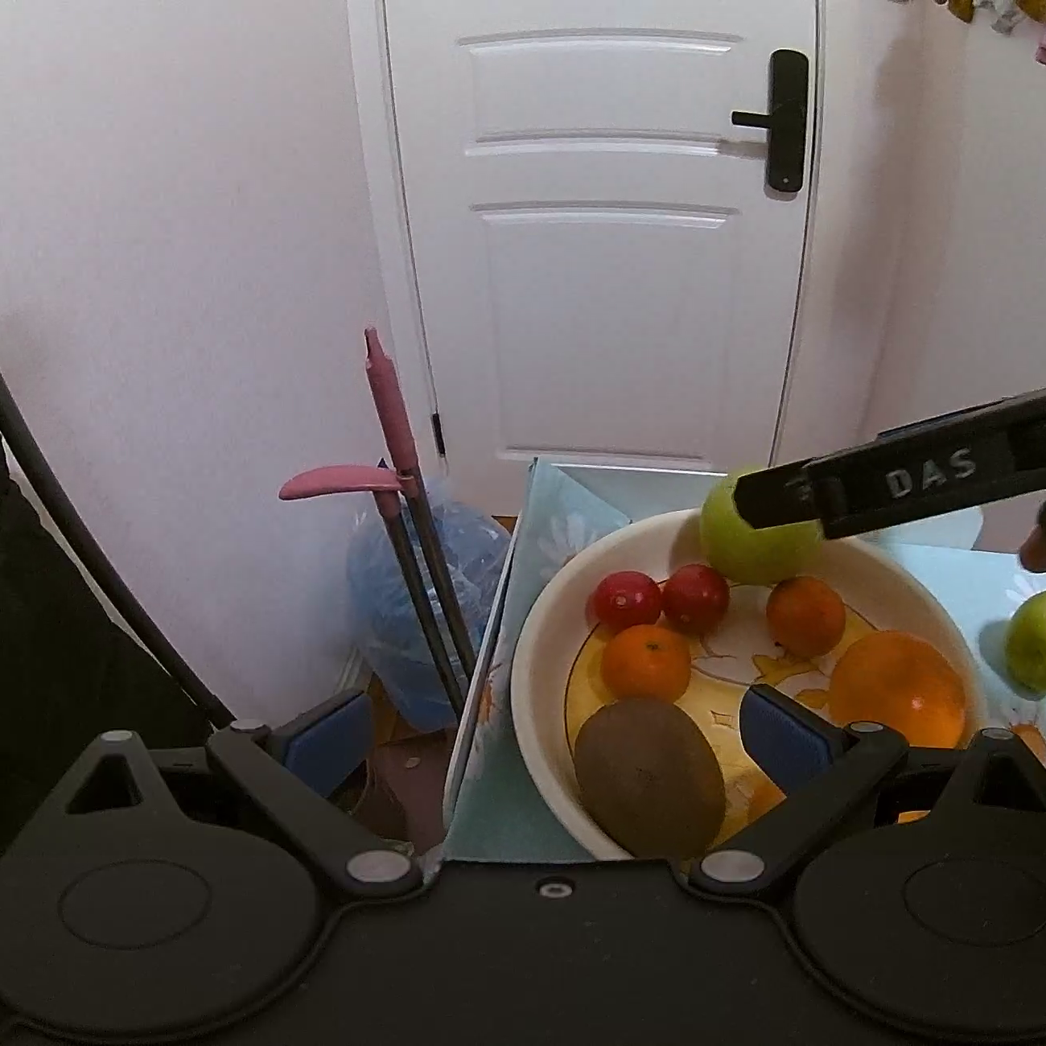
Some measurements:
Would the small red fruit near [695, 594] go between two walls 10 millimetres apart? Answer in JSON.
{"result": false}
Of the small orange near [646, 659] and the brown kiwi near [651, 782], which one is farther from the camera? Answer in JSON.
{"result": "small orange"}
